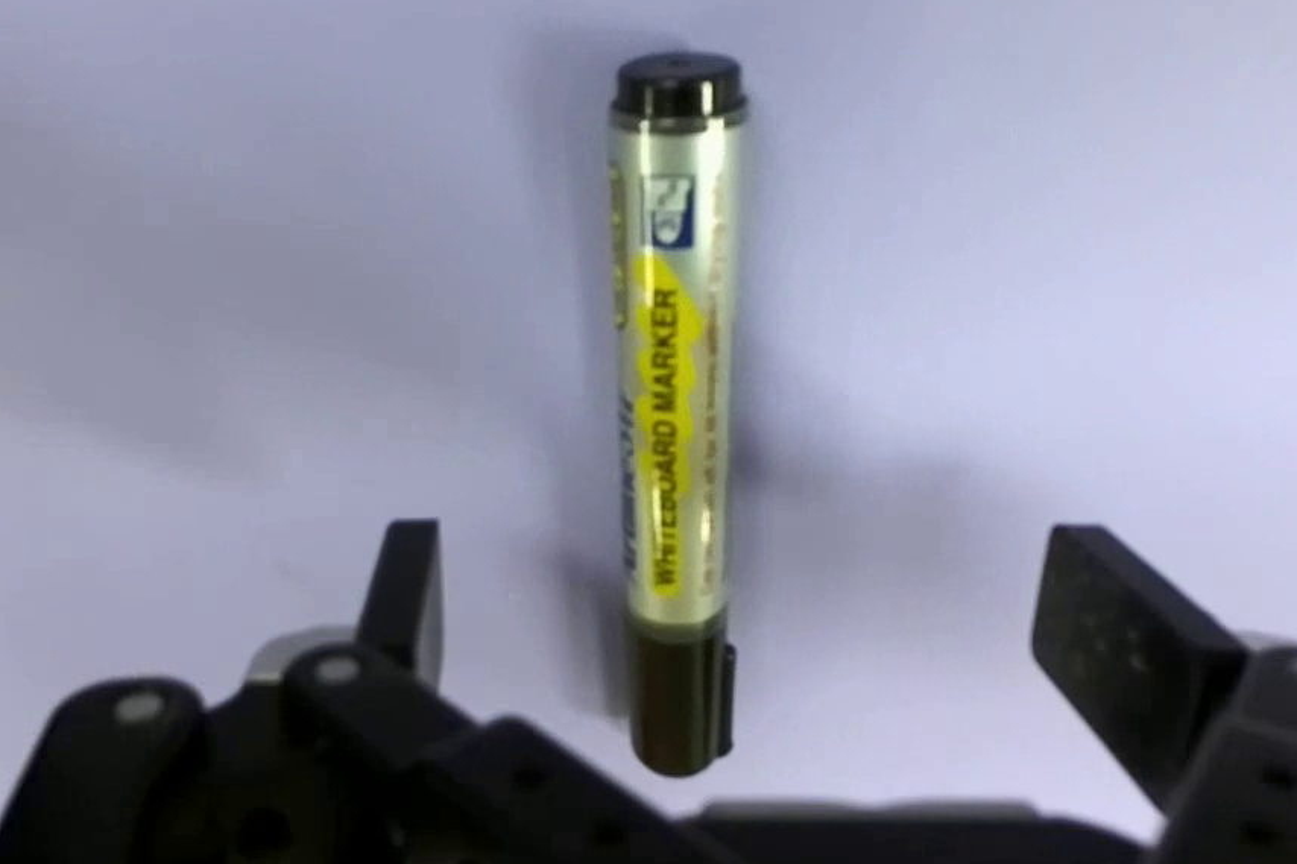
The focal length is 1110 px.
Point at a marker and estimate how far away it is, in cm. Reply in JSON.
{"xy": [678, 114], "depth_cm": 14.6}
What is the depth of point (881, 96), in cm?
16.0
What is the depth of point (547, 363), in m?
0.182
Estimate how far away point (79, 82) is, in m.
0.163
